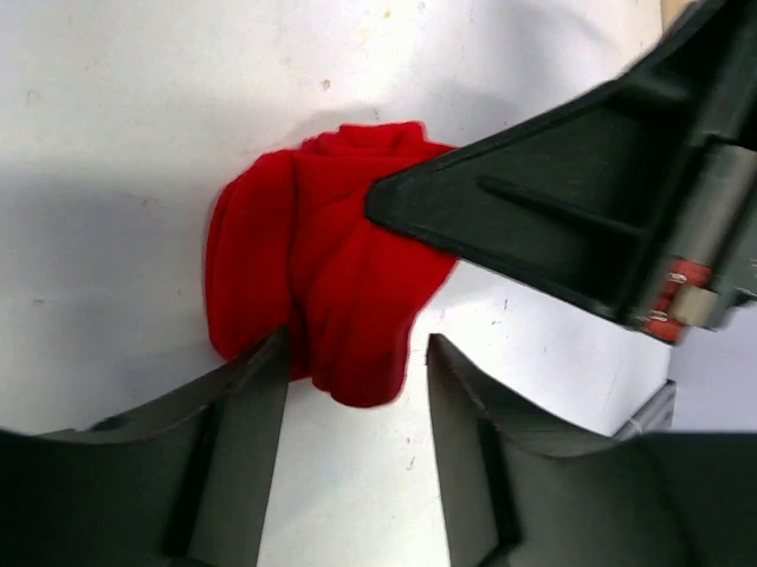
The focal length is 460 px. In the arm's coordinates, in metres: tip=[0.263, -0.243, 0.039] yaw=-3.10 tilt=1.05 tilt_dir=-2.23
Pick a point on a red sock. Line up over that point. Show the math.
Red sock: at (298, 260)
Spot straight below the gripper: (358, 341)
Offset right in the image: about -0.016 m
Offset up in the image: about 0.026 m
Image right, in the arm's axes = (cos(yaw), sin(yaw)) = (cos(-3.10), sin(-3.10)) = (-0.999, -0.042)
Image up, in the arm's axes = (-sin(yaw), cos(yaw)) = (0.042, -0.999)
Move = offset right * image right + offset up * image up = -0.016 * (-0.999, -0.042) + 0.026 * (0.042, -0.999) = (0.017, -0.025) m
Goal = tip + move = (0.263, -0.243) + (0.017, -0.025) = (0.280, -0.268) m
Length of the move = sqrt(0.017^2 + (-0.025)^2) = 0.030 m
Already lined up (within 0.02 m)? 0.030 >= 0.02, so no
